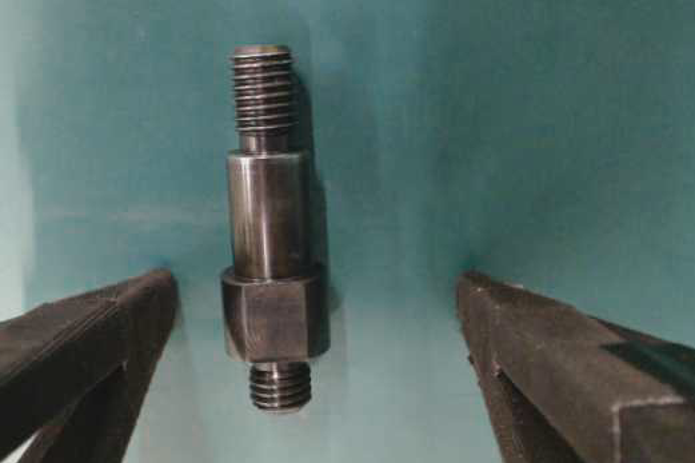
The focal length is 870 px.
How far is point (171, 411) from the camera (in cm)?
17.0
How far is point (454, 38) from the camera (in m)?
0.152
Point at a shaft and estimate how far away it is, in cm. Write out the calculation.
Pixel: (270, 230)
Endpoints: (275, 46), (275, 411)
Apparent size = 411 - 46 = 365 px
Actual size ≈ 6.5 cm
Depth = focal length · actual size / apparent size = 870 · 6.5 / 365 = 15.5 cm
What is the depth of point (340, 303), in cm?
16.6
